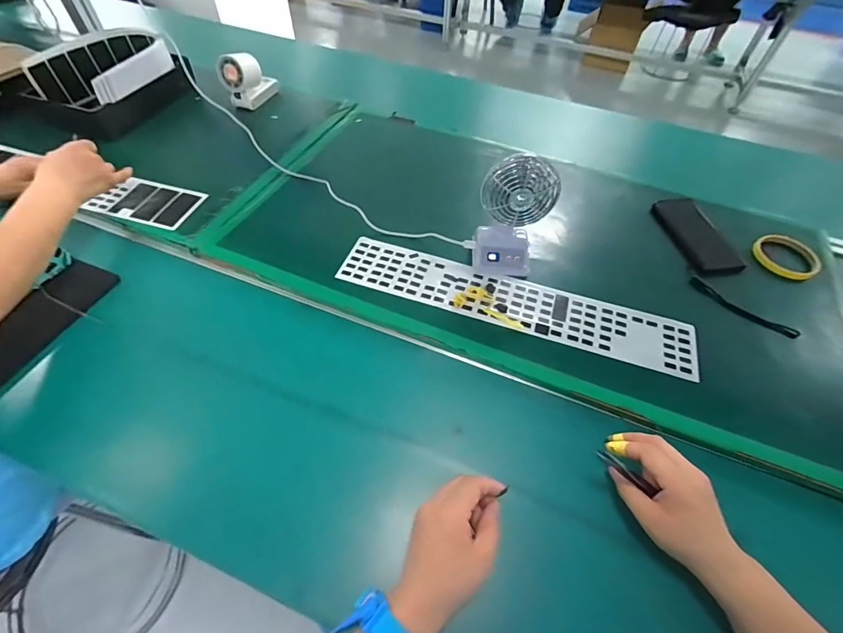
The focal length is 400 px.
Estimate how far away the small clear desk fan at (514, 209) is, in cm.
54.2
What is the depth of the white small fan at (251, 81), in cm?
82.7
